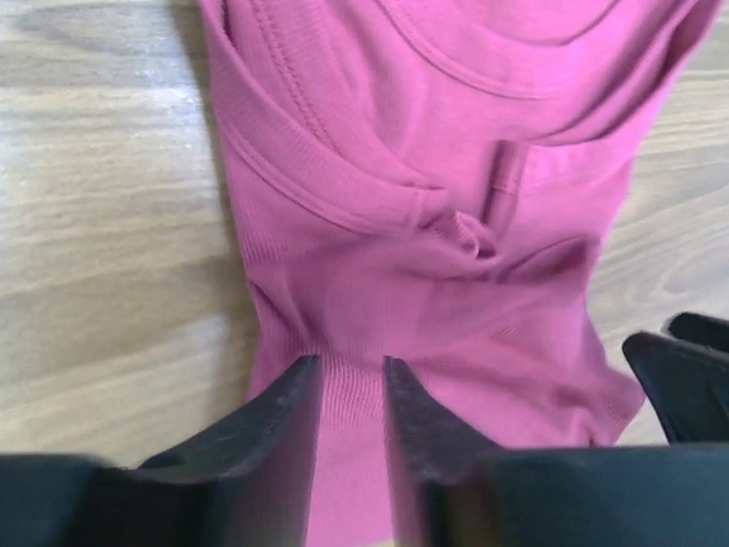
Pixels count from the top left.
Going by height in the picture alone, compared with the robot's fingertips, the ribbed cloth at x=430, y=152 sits higher.
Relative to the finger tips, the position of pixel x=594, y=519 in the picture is lower.
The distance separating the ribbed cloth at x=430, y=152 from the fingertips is 92 mm.
